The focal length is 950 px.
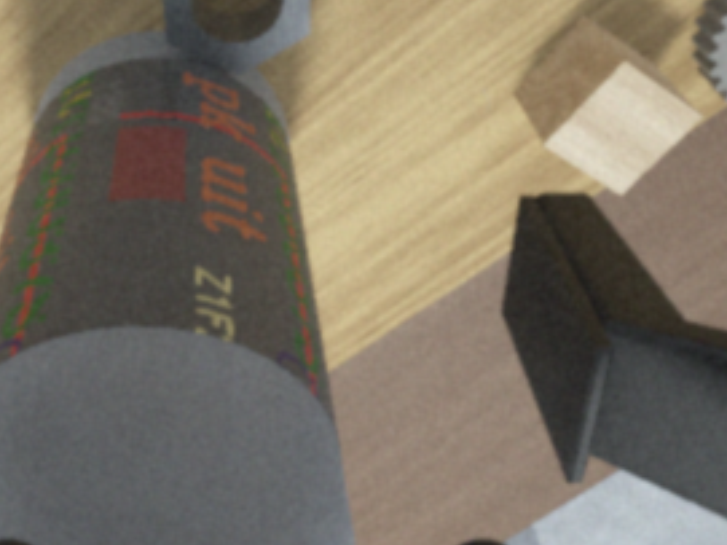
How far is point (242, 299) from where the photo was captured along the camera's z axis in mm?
153

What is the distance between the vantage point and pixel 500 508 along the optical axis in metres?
0.352

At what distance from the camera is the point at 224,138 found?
0.624 feet

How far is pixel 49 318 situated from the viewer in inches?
5.60

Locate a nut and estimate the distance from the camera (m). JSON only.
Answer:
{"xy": [248, 28], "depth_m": 0.213}

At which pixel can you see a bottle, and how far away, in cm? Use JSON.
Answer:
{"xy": [148, 336], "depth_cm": 13.8}

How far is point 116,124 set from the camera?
18.5 cm

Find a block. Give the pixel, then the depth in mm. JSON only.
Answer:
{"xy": [604, 106], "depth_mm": 223}
